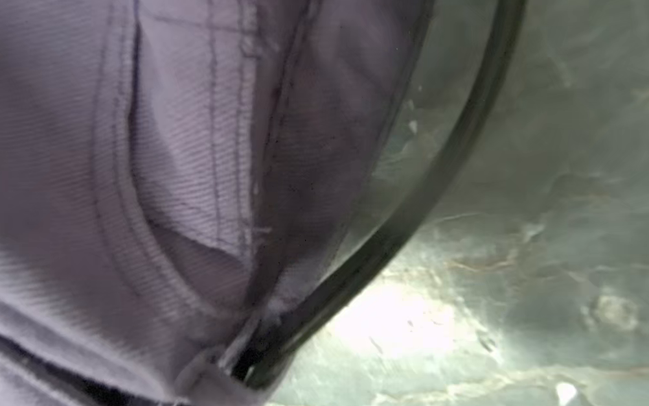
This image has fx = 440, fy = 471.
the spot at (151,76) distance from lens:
93 millimetres
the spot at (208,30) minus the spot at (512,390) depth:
-39 millimetres
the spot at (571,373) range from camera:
118 millimetres
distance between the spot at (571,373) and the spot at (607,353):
10 millimetres
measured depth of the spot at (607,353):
114 millimetres
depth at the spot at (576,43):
99 millimetres
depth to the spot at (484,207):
114 millimetres
